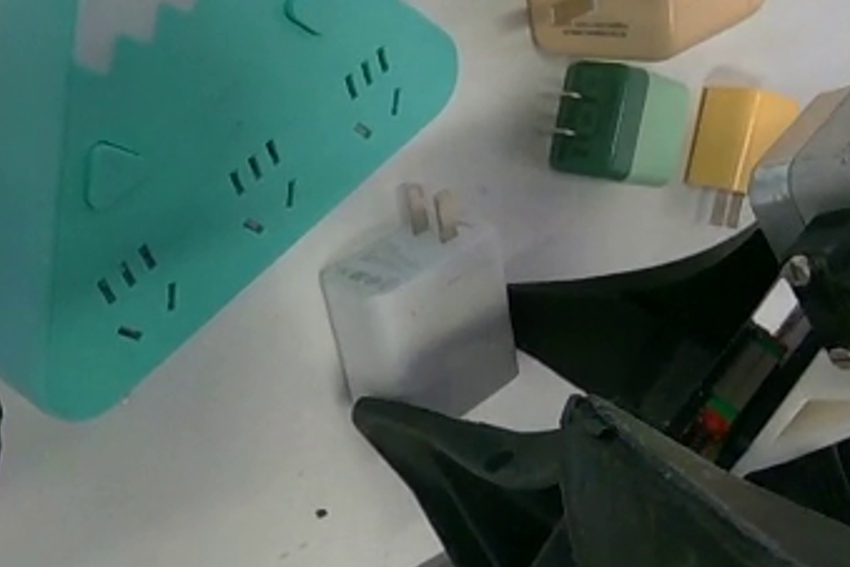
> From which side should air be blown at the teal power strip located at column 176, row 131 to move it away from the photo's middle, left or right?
Right.
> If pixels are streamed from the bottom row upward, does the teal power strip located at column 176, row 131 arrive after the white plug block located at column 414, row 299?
Yes.
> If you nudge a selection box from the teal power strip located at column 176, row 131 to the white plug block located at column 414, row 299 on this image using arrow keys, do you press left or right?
Right.
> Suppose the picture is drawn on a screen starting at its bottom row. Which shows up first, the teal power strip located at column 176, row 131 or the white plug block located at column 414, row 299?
The white plug block.
